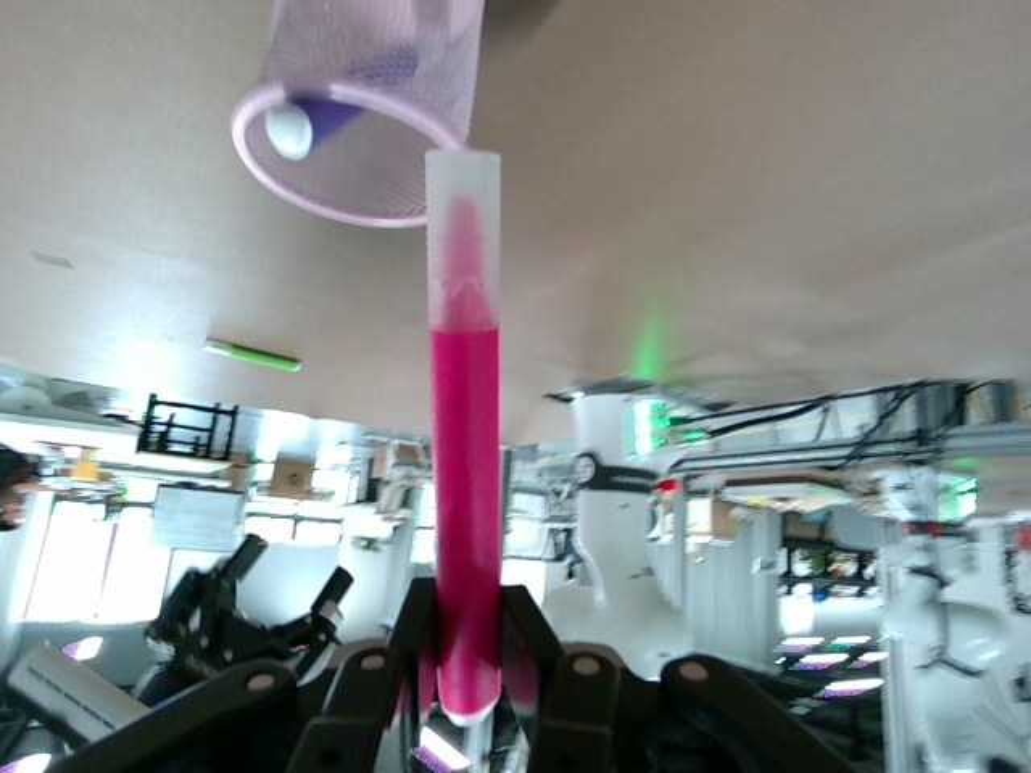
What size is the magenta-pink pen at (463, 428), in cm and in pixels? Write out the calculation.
True size ≈ 13.0 cm
Endpoints: (462, 152), (465, 725)
Size in the image = sqrt((465 - 462)^2 + (725 - 152)^2) = 573 px
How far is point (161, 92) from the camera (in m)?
0.346
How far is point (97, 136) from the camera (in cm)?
39.2
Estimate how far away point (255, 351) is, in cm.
86.2
